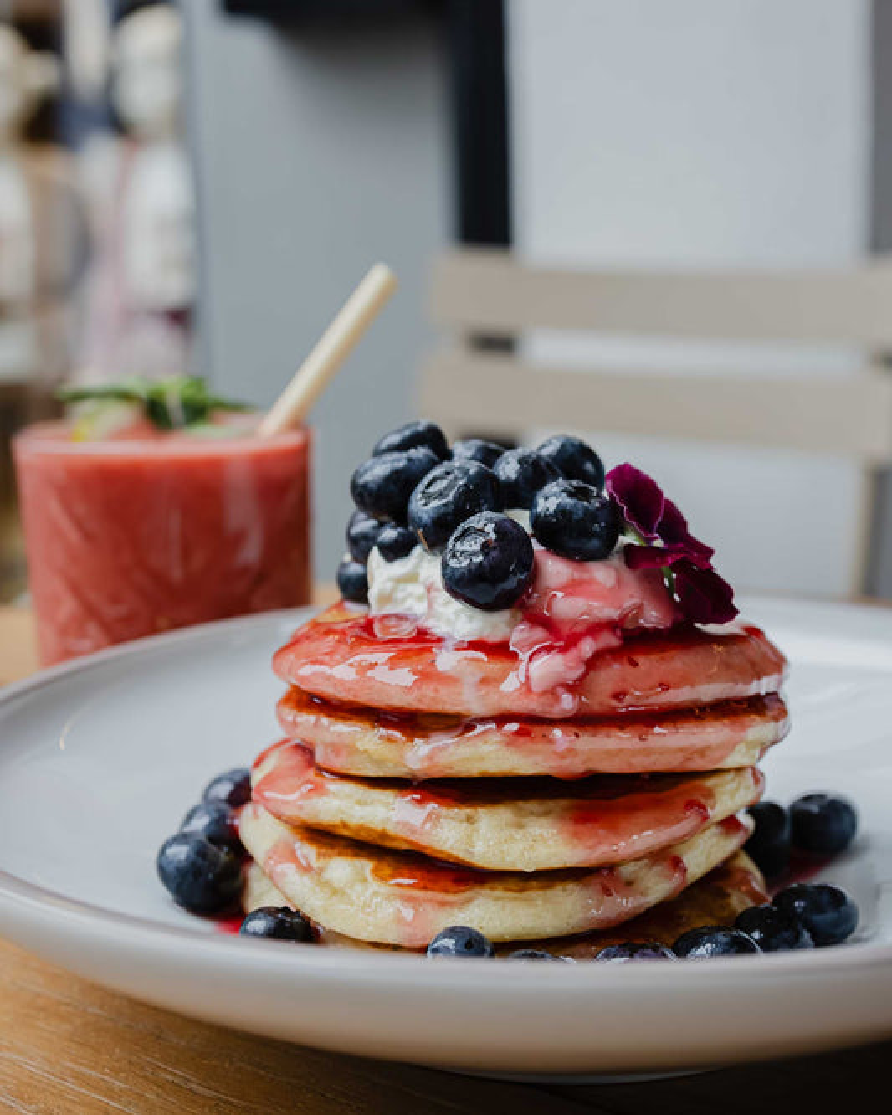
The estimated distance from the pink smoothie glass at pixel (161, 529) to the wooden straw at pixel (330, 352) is 6.7 cm.
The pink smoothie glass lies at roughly 56.3 cm from the camera.
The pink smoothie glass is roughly 7.8 cm across.
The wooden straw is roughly 0.9 cm across.
